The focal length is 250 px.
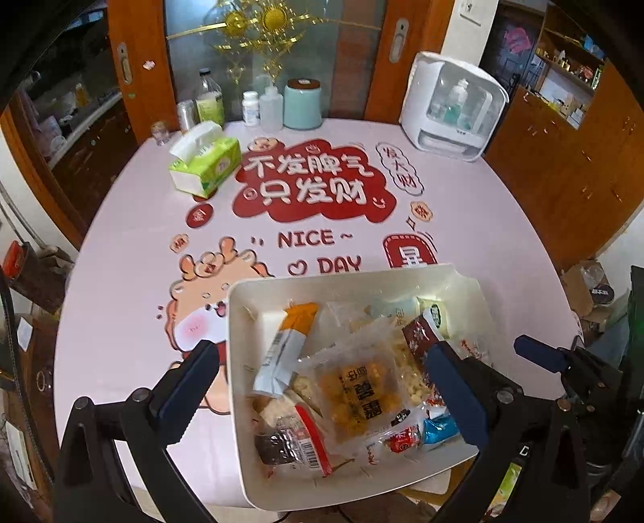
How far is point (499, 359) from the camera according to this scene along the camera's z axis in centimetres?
23.8

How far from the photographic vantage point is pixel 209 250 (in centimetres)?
38.0

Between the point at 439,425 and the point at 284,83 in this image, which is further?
the point at 284,83

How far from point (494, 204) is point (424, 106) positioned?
12.65 inches

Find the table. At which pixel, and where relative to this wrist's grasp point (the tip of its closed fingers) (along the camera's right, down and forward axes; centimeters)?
(120, 262), offset (-37.1, -5.4, 22.0)

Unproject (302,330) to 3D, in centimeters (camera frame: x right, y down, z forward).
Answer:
(-2.0, 6.7, 28.1)

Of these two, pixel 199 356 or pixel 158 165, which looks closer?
pixel 199 356

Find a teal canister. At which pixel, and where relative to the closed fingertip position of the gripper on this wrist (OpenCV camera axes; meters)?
(302, 102), offset (-0.045, -0.473, 0.398)

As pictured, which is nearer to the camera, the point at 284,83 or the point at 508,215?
the point at 508,215

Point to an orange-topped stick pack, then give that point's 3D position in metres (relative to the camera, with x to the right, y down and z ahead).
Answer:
(290,342), at (-0.033, 0.078, 0.266)

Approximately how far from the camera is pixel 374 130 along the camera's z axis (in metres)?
0.647

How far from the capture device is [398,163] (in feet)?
1.837

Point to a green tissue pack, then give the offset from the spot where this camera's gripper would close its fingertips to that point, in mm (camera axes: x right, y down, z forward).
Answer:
[205,160], offset (-218, -248, 270)

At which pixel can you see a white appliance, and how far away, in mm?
[452, 107], 493 mm

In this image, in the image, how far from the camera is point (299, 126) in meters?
0.593

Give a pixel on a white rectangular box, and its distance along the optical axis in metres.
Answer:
[241,362], 0.250 metres

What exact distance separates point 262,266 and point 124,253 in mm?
282

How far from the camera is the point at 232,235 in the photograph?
0.398 metres

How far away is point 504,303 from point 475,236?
6.24 inches

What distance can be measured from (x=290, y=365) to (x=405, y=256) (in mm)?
271

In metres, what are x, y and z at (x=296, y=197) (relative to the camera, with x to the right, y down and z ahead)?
(-0.044, -0.144, 0.457)

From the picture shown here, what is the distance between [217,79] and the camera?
52.2 centimetres

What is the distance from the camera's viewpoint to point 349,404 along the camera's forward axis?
0.209 m
